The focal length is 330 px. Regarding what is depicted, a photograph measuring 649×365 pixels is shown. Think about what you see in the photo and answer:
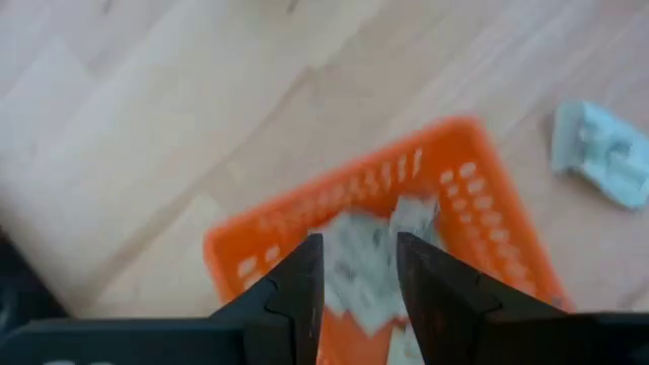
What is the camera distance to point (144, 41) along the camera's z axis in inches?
7.68

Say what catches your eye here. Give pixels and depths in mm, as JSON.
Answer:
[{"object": "bin", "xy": [446, 176], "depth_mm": 150}]

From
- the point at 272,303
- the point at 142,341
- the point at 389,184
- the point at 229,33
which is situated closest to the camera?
the point at 142,341

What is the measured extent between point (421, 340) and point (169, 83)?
18.8 cm

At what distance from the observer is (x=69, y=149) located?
0.202 meters

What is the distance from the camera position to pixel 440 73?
0.171m

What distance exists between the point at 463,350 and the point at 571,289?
0.137 meters

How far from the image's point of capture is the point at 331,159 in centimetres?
17.9

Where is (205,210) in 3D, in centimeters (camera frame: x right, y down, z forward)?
(-7.0, 1.4, 18.9)

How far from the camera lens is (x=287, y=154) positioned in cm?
18.2

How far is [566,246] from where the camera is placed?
16.2 cm

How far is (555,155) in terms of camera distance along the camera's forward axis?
16.2 cm

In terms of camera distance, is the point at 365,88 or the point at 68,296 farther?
the point at 68,296

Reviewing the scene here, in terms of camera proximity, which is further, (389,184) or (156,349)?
(389,184)

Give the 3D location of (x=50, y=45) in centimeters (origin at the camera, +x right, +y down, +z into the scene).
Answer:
(-17.4, -8.8, 20.4)

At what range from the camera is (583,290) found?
0.527 ft

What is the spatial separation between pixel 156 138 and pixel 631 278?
0.261 meters

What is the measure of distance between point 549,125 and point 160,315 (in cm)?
23.8
